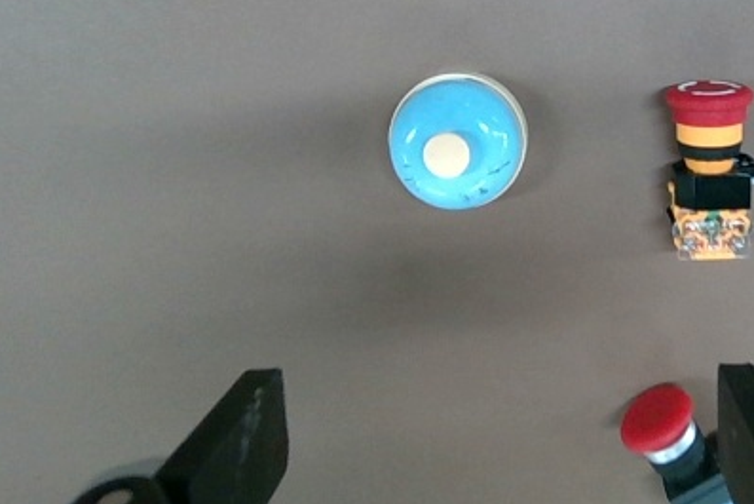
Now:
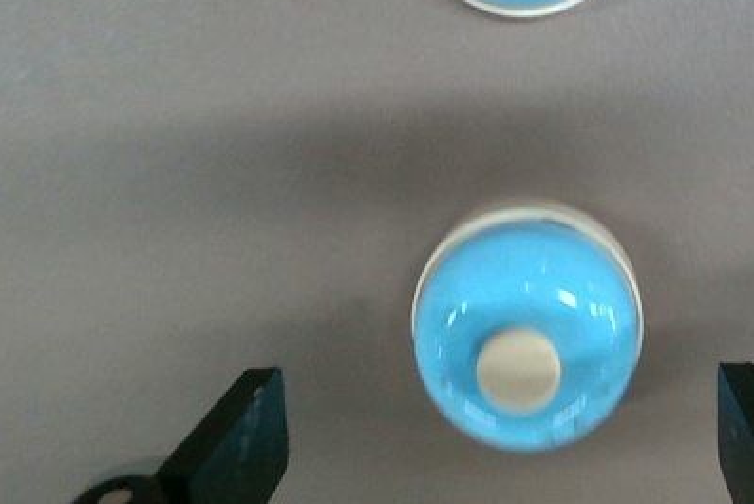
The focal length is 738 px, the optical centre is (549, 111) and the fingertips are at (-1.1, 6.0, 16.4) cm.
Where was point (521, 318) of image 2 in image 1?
[449, 128]
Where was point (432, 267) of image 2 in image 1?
[401, 105]
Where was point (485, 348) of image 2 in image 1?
[429, 144]
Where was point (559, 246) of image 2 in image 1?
[474, 93]
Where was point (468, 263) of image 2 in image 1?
[419, 100]
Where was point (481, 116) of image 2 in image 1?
[430, 19]
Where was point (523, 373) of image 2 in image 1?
[449, 157]
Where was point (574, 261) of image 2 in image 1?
[483, 102]
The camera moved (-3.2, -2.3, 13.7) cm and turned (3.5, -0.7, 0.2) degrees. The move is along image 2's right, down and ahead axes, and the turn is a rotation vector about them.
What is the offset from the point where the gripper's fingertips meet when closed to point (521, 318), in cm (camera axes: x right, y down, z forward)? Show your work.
Match in image 1: (449, 128)
Lens distortion: small
Corrected for the turn = (449, 128) rotated by (-3.5, 0.7, -0.2) degrees = (458, 173)
Shift in y = 173 - 318 = -145 px
Pixels from centre = 173 - 111 = 62 px
Depth = (focal length · move down - pixels from centre · move ahead) / shift = (738 · (-2.3) - 62 · 13.7) / (-145) = (-1697.4 - 849.4) / (-145) = -2546.8 / (-145) = 17.6 cm
Right of the camera = (x - centre x) · depth / focal length = (521 - 549) · 17.6 / 738 = -0.7 cm
Down from the camera = (y - centre y) · depth / focal length = (318 - 111) · 17.6 / 738 = 4.9 cm
Offset = (right, down, depth) - fingertips = (-0.7, 4.9, 17.6) - (-1.1, 6.0, 16.4) = (0.4, -1.1, 1.2) cm
If I closed now, would that point be between the fingertips? maybe
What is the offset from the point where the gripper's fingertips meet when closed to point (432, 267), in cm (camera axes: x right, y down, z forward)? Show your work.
Match in image 1: (401, 105)
Lens distortion: small
Corrected for the turn = (401, 105) rotated by (-3.5, 0.7, -0.2) degrees = (410, 151)
Shift in y = 151 - 267 = -116 px
Pixels from centre = 151 - 111 = 40 px
Depth = (focal length · move down - pixels from centre · move ahead) / shift = (738 · (-2.3) - 40 · 13.7) / (-116) = (-1697.4 - 548) / (-116) = -2245.4 / (-116) = 19.4 cm
Right of the camera = (x - centre x) · depth / focal length = (432 - 549) · 19.4 / 738 = -3.1 cm
Down from the camera = (y - centre y) · depth / focal length = (267 - 111) · 19.4 / 738 = 4.1 cm
Offset = (right, down, depth) - fingertips = (-3.1, 4.1, 19.4) - (-1.1, 6.0, 16.4) = (-2.0, -1.9, 3.0) cm
If I closed now, would that point be between the fingertips? no
